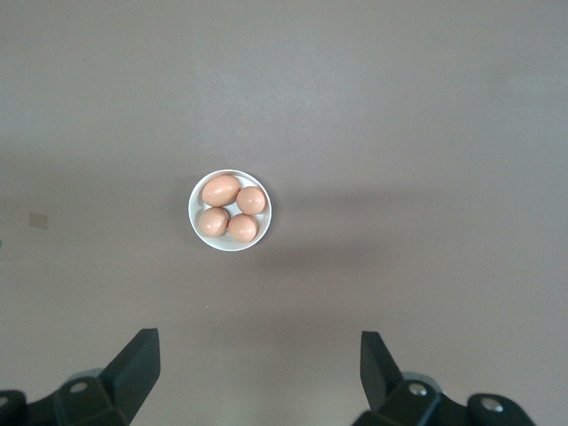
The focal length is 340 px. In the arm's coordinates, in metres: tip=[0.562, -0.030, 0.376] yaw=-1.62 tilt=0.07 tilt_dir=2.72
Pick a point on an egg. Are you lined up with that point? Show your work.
Egg: pixel (219, 191)
Where the gripper would land: (282, 209)
Error right in the image ≈ -0.088 m
Error up in the image ≈ 0.035 m
Image right, in the arm's axes = (cos(yaw), sin(yaw)) = (cos(-1.62), sin(-1.62)) = (-0.049, -0.999)
Image up, in the arm's axes = (-sin(yaw), cos(yaw)) = (0.999, -0.049)
Move = error right × image right + error up × image up = -0.088 × (-0.049, -0.999) + 0.035 × (0.999, -0.049) = (0.039, 0.086) m
Goal = tip + move = (0.562, -0.030) + (0.039, 0.086) = (0.601, 0.056) m
Length of the move = √(0.039² + 0.086²) = 0.094 m
Lined up (within 0.02 m)? 0.094 ≥ 0.02, so no
